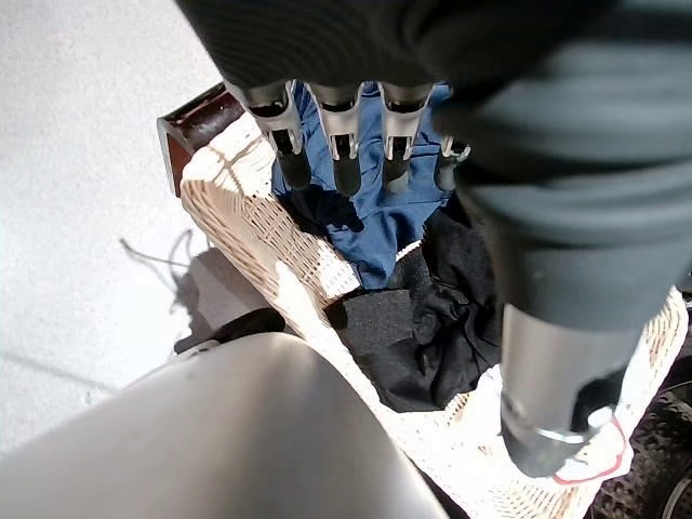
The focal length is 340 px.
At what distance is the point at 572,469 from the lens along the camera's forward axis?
1.020 feet

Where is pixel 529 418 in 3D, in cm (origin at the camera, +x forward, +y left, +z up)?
(7.9, -4.1, -3.2)

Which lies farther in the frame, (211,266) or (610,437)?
(211,266)

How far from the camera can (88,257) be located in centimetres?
59.8

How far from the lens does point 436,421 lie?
332mm

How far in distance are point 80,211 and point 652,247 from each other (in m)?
0.768

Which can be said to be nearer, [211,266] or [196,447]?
[196,447]

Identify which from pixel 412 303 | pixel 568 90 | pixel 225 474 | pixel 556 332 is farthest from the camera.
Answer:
pixel 412 303

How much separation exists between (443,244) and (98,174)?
0.636m

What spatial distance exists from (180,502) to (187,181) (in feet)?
0.603

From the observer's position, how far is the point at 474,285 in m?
0.291

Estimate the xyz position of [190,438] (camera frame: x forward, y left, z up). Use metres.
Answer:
(0.139, 0.066, -0.065)

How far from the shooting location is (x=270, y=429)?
145 millimetres

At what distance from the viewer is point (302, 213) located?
0.967ft

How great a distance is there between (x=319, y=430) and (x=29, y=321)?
68.2 centimetres

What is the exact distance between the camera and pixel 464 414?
343mm

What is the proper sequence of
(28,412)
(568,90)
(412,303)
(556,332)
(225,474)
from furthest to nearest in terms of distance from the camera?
1. (28,412)
2. (412,303)
3. (225,474)
4. (556,332)
5. (568,90)

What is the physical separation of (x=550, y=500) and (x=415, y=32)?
1.360ft

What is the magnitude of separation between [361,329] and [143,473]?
0.172m

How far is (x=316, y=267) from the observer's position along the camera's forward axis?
0.984ft

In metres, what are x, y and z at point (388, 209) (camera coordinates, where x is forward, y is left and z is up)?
(0.304, -0.032, 0.063)

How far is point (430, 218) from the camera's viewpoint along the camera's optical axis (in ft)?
1.024

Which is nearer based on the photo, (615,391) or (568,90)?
(568,90)
